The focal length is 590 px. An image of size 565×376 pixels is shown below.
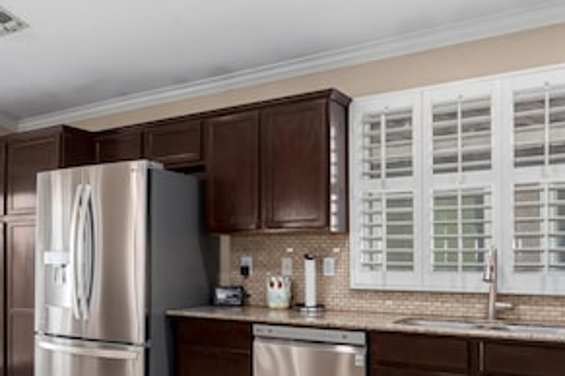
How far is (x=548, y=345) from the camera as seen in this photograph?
106 inches

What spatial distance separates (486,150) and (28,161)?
313 cm

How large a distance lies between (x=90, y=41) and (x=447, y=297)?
2748 millimetres

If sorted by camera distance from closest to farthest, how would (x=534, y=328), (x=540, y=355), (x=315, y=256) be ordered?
(x=540, y=355)
(x=534, y=328)
(x=315, y=256)

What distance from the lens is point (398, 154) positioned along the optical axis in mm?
3777

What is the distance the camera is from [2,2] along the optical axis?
138 inches

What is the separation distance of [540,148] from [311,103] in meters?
1.22

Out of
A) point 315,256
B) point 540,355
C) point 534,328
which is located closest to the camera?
point 540,355

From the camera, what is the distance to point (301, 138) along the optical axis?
3.69 metres

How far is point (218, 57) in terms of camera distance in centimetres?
410

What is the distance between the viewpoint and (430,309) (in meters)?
3.60

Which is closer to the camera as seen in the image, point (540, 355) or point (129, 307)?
point (540, 355)

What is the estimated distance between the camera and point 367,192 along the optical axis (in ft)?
12.5

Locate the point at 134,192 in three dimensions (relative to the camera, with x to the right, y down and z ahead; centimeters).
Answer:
(-89, 3, 349)

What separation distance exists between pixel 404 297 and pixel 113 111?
2738mm

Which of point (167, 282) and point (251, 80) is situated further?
point (251, 80)

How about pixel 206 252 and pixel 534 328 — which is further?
pixel 206 252

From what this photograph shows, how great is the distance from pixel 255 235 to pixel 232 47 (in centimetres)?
125

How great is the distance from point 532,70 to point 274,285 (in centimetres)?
183

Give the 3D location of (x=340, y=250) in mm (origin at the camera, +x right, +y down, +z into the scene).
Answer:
(343, 411, 3877)

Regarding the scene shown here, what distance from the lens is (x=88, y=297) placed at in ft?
11.6

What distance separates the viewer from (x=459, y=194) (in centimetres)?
359

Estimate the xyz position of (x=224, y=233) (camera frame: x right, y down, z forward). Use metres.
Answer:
(-0.40, 0.30, 3.89)
